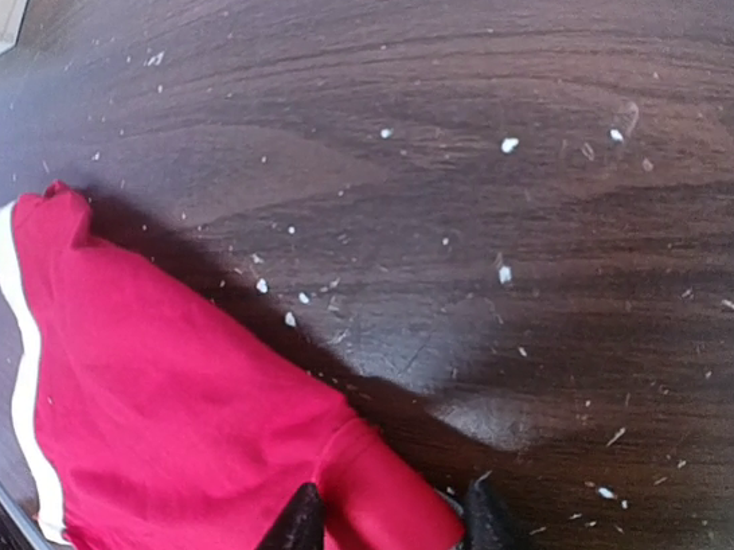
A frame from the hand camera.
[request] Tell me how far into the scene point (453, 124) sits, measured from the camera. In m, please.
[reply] 0.090 m
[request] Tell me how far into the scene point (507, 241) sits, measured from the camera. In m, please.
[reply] 0.087 m
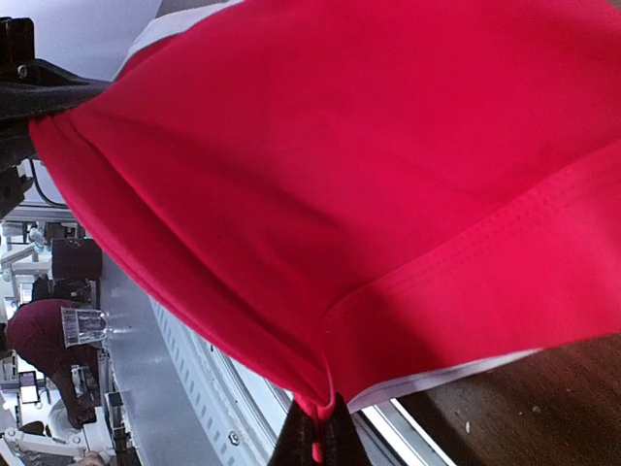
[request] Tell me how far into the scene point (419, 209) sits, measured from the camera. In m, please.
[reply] 0.092 m
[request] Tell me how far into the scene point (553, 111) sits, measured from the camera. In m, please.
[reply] 0.064 m
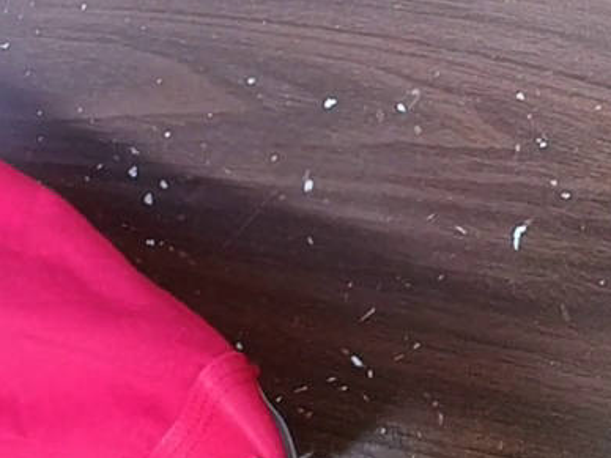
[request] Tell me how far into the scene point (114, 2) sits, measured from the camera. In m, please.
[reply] 0.190 m
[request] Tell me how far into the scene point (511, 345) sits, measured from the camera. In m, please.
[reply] 0.133 m
